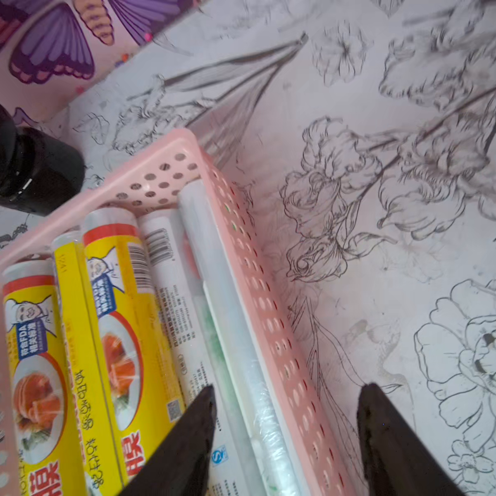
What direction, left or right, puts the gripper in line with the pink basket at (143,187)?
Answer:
left
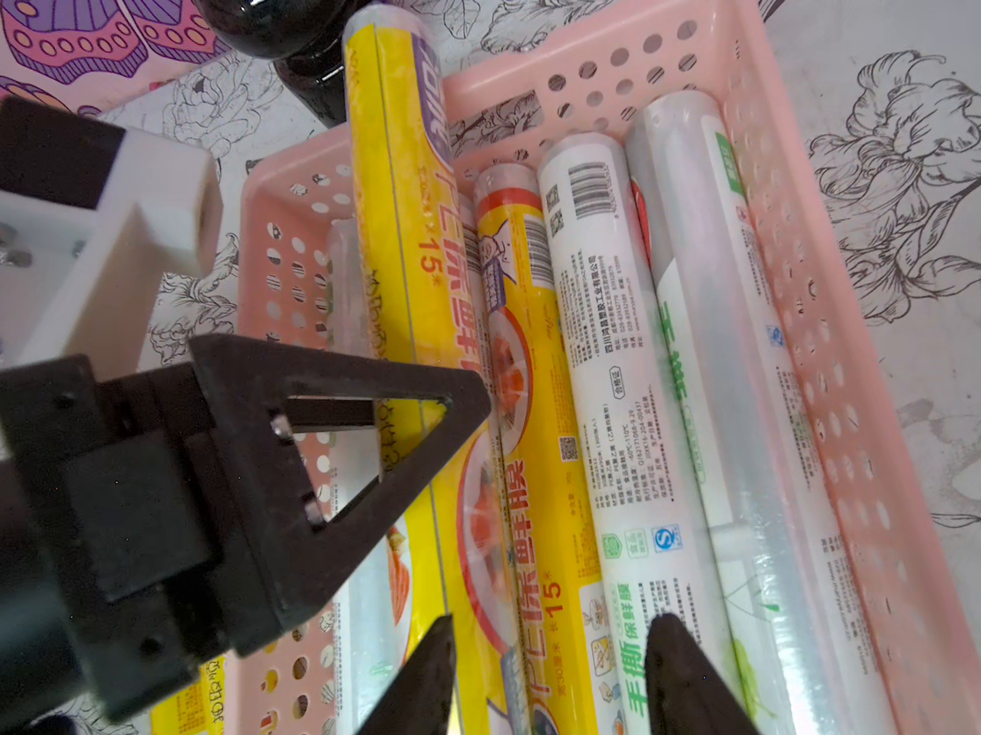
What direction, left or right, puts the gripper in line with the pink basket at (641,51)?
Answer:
right
